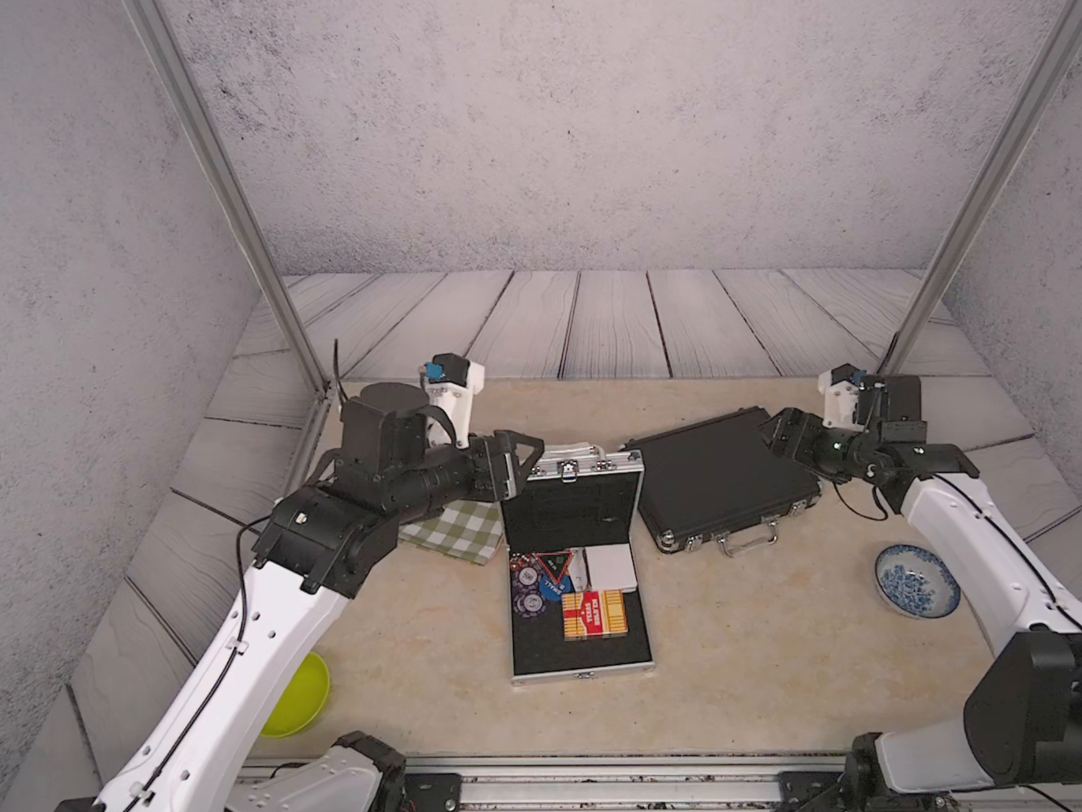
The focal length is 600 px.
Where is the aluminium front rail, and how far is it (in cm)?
(601, 809), 75.7 cm
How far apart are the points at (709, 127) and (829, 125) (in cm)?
17.8
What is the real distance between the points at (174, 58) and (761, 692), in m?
1.177
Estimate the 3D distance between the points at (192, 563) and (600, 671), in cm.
60.3
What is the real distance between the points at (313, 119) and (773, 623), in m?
1.017
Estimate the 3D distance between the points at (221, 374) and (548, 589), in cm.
61.7
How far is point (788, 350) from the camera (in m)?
1.225
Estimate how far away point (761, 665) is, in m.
0.867
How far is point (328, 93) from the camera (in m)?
0.849
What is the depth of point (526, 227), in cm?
101.7
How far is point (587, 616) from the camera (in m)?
0.876
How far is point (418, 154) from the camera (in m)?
0.922
